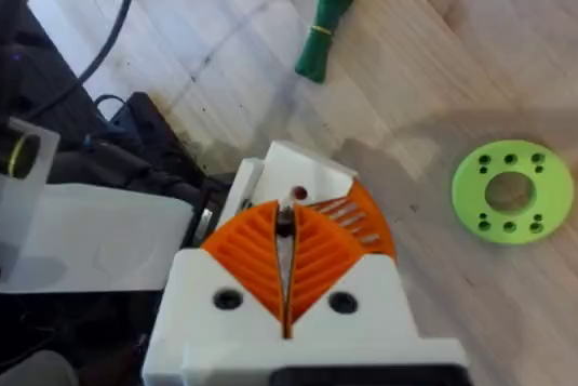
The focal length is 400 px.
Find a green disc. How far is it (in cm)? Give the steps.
Location: (514, 226)
Edge pixels: (512, 141), (512, 243)
Size in the image = 243 − 141 = 102 px
Physical size ≈ 8.7 cm
Distance from the camera = focal length × physical size ÷ size in the image = 400 × 8.7 ÷ 102 = 34.1 cm
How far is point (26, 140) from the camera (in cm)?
16.1
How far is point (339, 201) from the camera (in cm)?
22.5
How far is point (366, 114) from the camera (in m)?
0.38
